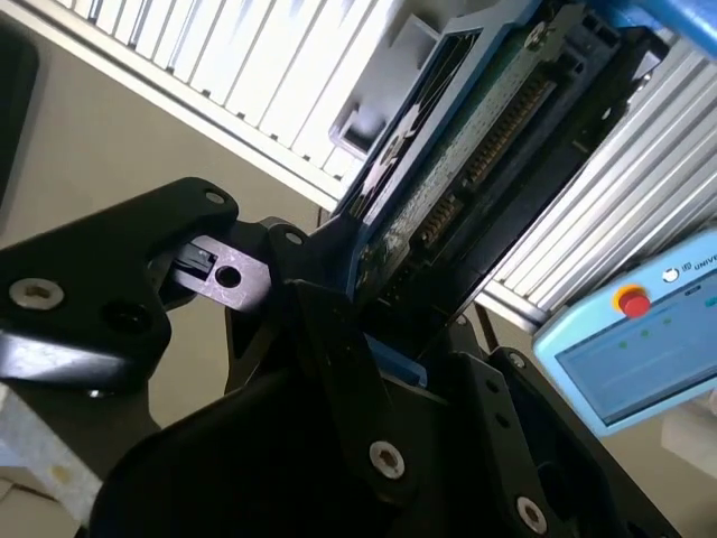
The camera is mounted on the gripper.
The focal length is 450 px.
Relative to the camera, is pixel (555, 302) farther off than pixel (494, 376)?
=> Yep
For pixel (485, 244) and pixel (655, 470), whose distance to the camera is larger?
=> Pixel (655, 470)
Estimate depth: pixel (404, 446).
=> About 7.1 cm
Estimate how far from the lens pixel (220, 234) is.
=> About 10.7 cm
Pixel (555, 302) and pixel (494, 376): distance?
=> About 50.4 cm
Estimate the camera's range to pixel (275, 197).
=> About 140.9 cm
